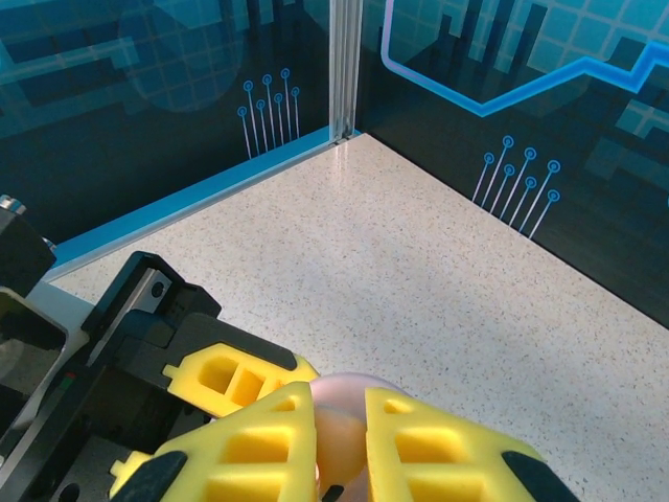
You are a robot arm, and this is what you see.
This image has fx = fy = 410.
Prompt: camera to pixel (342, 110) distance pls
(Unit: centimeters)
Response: 81.3

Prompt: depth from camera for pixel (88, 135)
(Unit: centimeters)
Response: 55.6

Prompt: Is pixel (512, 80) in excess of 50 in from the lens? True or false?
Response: False

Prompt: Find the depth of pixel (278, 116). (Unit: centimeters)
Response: 75.1

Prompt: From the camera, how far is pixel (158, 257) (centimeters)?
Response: 15.1

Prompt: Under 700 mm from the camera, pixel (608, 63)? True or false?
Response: True

